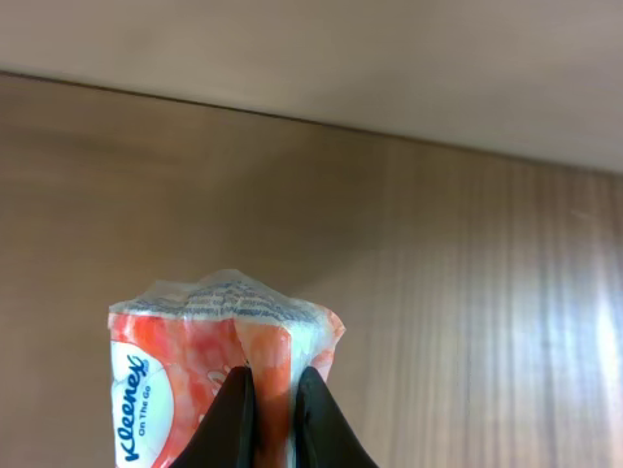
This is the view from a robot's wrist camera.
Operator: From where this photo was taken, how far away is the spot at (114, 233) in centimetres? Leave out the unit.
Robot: 21.6
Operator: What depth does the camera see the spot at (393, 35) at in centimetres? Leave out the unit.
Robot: 20.0
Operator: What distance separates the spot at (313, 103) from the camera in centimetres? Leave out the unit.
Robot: 24.4
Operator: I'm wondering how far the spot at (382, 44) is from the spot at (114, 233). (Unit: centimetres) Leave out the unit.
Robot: 16.6
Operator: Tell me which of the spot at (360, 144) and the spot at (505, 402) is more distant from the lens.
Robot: spot at (360, 144)
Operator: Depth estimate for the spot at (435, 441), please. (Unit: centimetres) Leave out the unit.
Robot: 20.2
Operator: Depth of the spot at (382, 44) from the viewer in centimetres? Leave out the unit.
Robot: 20.6
